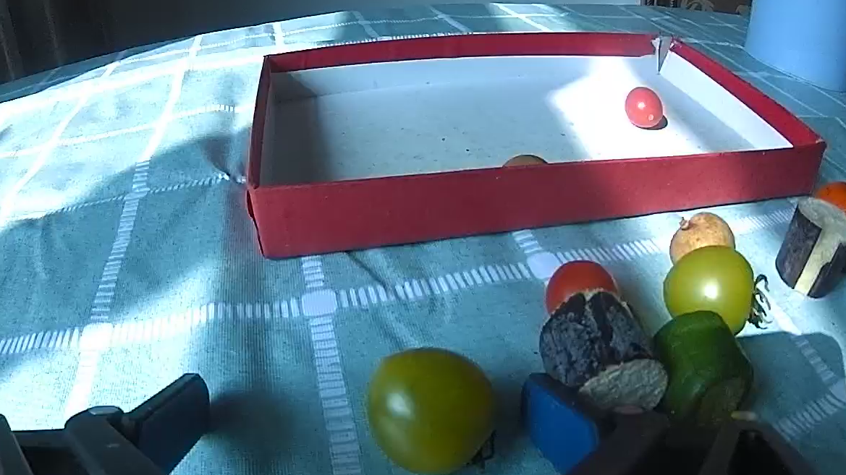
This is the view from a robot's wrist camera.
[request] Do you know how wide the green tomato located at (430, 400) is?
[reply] 33 millimetres
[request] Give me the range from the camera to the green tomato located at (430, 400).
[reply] 129 millimetres
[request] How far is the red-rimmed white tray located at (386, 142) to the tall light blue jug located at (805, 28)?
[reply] 507 millimetres
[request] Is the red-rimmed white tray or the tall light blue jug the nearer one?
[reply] the red-rimmed white tray
